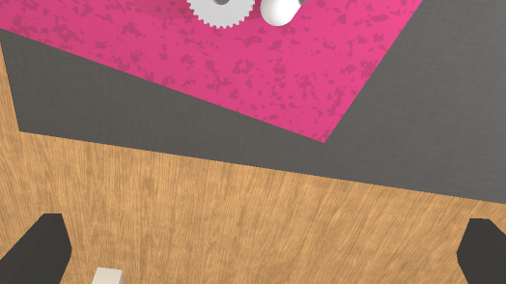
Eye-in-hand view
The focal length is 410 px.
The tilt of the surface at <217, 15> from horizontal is 0°.
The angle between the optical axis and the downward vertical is 38°.
